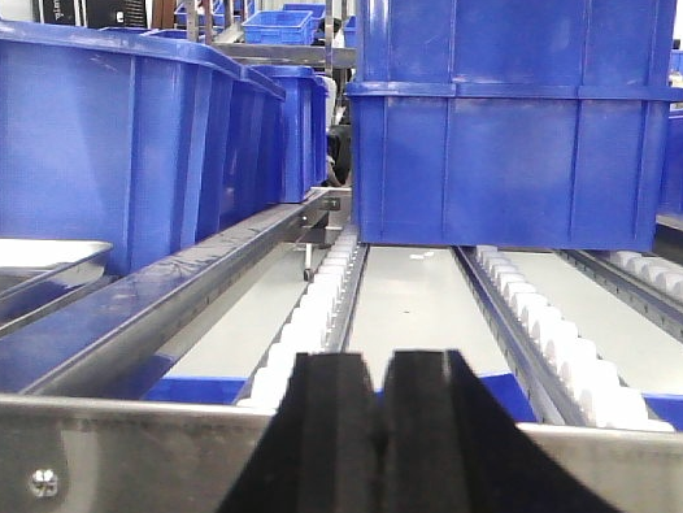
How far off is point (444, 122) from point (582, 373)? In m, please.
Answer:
0.386
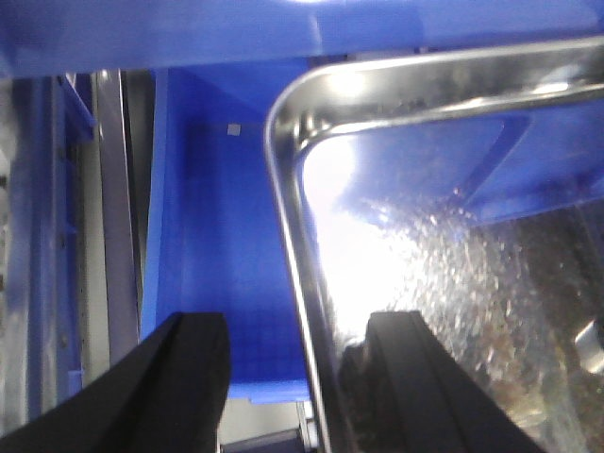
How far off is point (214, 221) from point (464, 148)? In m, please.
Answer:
0.591
